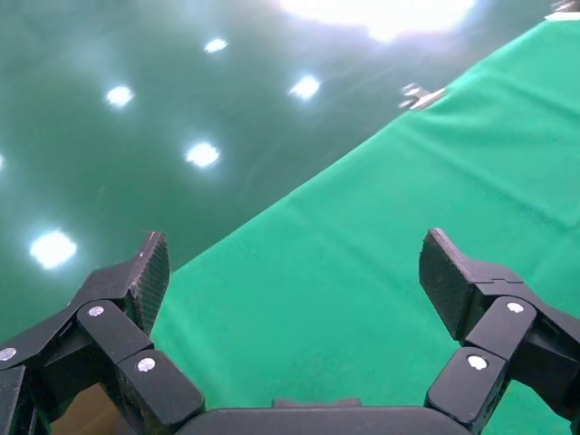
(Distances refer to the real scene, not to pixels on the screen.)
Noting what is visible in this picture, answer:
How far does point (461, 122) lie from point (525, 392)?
0.40 metres

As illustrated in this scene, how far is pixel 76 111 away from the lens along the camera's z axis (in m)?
0.61

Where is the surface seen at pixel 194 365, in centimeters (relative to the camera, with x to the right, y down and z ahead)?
(-9.9, 15.3, 40.0)

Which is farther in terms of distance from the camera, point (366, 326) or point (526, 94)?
point (526, 94)

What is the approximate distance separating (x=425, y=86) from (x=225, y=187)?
40.2 centimetres

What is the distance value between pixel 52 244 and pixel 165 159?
0.19 m

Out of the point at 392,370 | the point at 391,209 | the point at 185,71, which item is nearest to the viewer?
the point at 392,370

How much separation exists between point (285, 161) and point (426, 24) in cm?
48.3

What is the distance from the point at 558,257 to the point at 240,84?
0.53 metres

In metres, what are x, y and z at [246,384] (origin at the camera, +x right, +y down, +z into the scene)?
(-0.044, 0.169, 0.393)

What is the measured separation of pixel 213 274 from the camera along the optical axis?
0.46 m

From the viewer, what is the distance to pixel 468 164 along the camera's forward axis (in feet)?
1.93

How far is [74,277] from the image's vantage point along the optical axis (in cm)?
44.7

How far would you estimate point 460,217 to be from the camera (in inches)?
20.84

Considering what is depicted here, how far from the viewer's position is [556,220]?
53.4cm

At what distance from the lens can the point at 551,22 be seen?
0.82 metres

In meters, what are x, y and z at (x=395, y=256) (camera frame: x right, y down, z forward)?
(0.129, 0.047, 0.490)

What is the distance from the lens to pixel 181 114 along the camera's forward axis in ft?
2.03

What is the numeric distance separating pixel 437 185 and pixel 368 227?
128mm

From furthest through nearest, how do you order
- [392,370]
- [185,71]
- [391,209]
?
[185,71] > [391,209] > [392,370]

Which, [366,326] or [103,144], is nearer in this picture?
[366,326]

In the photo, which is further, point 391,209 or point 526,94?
point 526,94

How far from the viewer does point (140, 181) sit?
0.54 m
